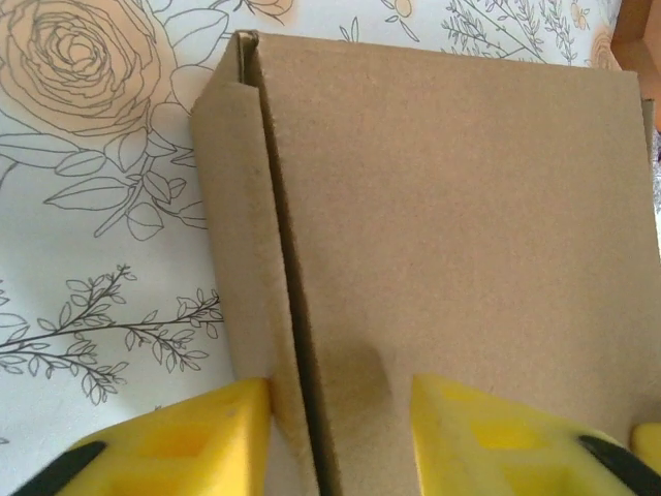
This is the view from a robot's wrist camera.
left shift needed to align gripper with the lid at (454, 206)?
Answer: No.
Looking at the wrist feed, should the fingers be moved up or down to point at the lid at (454, 206)?
Answer: Up.
tcp to the lid at (454, 206) along the approach axis, how far
In centimeters, please.
Answer: About 3.6 cm.
